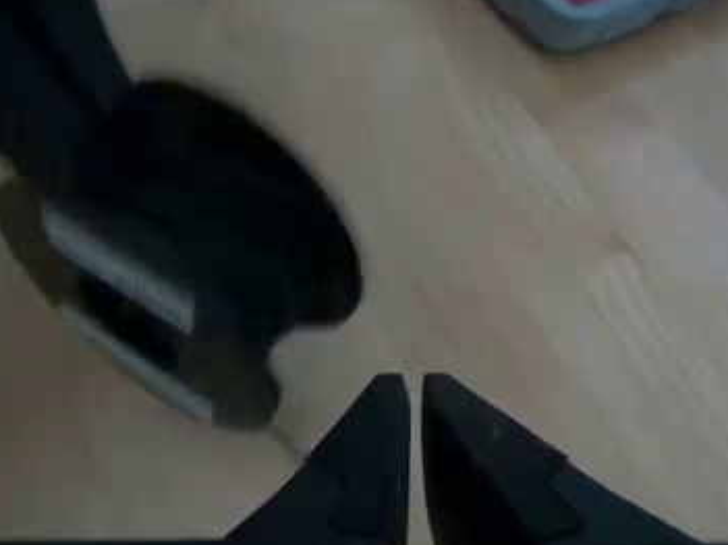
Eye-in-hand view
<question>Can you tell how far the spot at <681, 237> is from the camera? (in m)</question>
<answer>Somewhere near 0.226 m.</answer>
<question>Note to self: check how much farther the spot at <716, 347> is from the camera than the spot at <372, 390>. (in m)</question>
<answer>My estimate is 0.110 m.</answer>
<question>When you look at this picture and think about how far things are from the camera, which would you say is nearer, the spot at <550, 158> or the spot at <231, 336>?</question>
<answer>The spot at <231, 336> is nearer.</answer>
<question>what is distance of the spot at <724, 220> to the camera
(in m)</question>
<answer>The depth is 0.231 m.</answer>
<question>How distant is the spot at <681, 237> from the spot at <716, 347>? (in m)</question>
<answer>0.039 m or so.</answer>
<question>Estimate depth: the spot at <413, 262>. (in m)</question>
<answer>The camera is 0.211 m from the spot at <413, 262>.</answer>
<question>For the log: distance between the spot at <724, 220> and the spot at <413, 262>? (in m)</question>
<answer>Roughly 0.110 m in a straight line.</answer>
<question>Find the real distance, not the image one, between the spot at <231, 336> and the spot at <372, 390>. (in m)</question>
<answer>Roughly 0.044 m.</answer>
